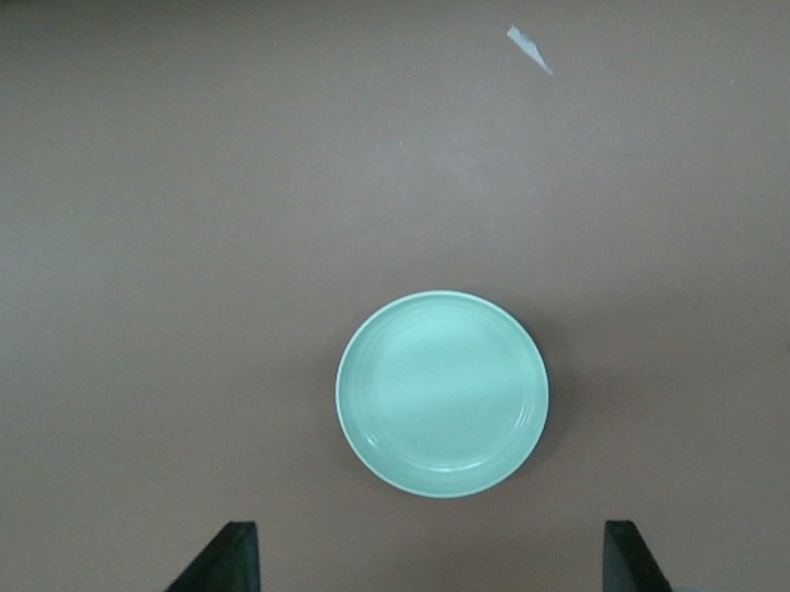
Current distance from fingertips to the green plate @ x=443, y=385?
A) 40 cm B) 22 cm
A
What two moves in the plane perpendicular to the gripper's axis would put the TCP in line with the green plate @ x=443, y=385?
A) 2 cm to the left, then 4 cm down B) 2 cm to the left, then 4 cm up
A
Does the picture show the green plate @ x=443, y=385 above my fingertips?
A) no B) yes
B
